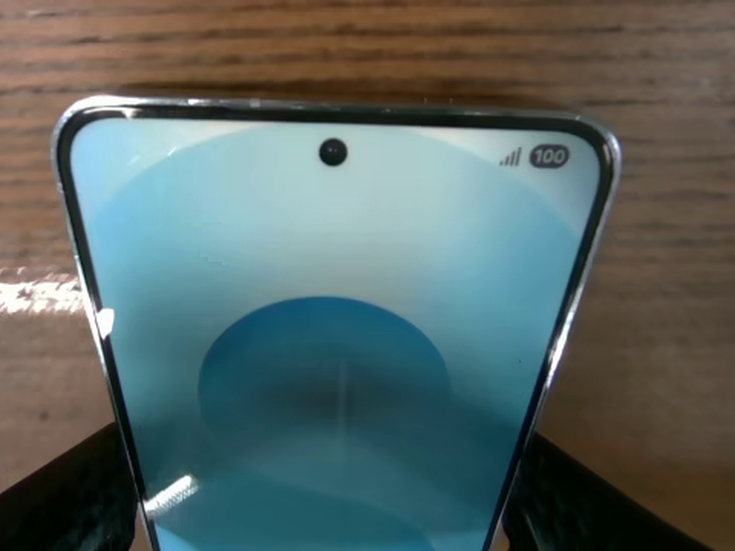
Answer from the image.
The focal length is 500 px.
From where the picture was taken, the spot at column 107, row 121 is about 5.8 centimeters away.
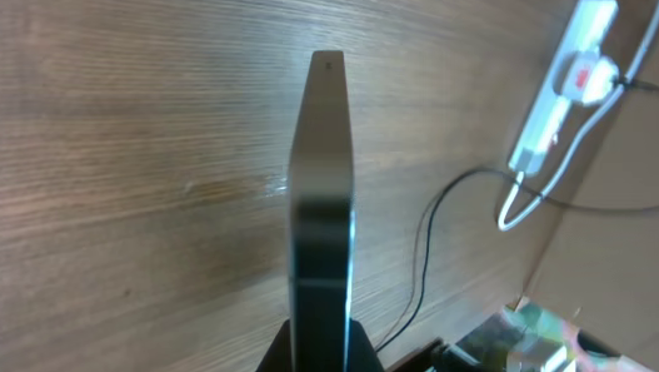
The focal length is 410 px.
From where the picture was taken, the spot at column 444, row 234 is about 48.3 centimeters away.
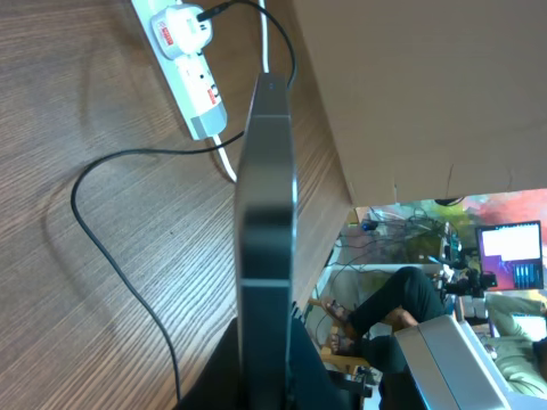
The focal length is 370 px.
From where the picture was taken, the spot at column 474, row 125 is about 71.7 centimeters away.
